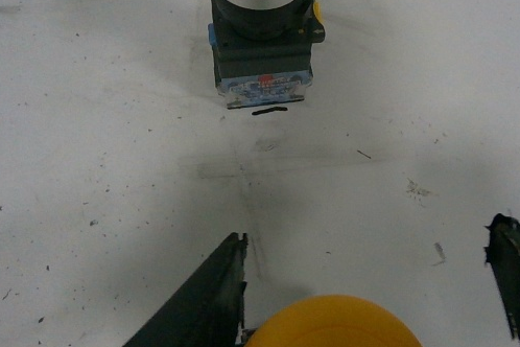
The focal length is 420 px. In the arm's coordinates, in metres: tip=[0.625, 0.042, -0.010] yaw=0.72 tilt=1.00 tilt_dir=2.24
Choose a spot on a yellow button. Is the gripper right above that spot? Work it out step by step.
Yellow button: at (333, 346)
Going straight down, the gripper lands at: (323, 273)
Offset right in the picture ≈ -0.005 m, after correcting for the viewing angle (in raw pixels, the point is right of the landing spot)
Offset up in the picture ≈ -0.024 m
Picture right, in the arm's axes = (cos(yaw), sin(yaw)) = (cos(0.72), sin(0.72)) = (0.752, 0.659)
Picture up, in the arm's axes = (-sin(yaw), cos(yaw)) = (-0.659, 0.752)
Move = offset right × picture right + offset up × picture up = -0.005 × (0.752, 0.659) + (-0.024) × (-0.659, 0.752) = (0.012, -0.021) m
New position = tip + move = (0.625, 0.042) + (0.012, -0.021) = (0.637, 0.021) m
Length of the move = √(0.012² + (-0.021)²) = 0.024 m
Lined up (within 0.02 m)? 0.024 ≥ 0.02, so no
